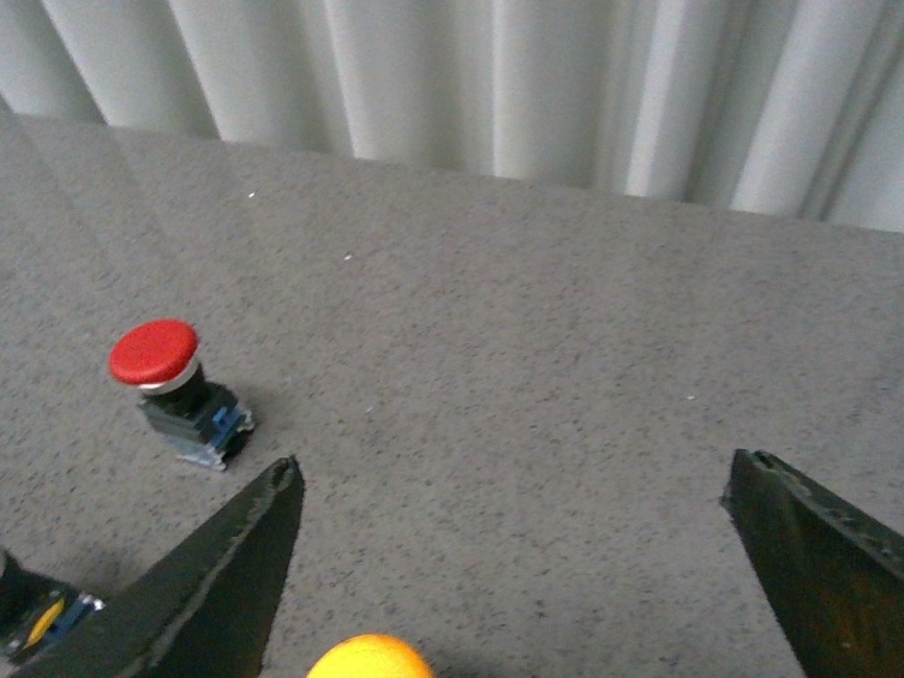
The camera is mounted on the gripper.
<question>In this picture, the red-capped button @ <156, 352> is left of the gripper or right?</question>
<answer>left</answer>
<question>Quick one: depth of the red-capped button @ <156, 352>, in cm?</question>
<answer>25.7</answer>
